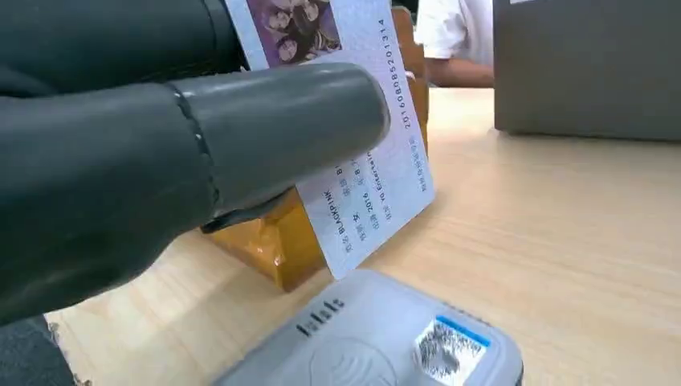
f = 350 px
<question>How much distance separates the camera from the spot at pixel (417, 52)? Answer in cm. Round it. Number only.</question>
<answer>23</answer>
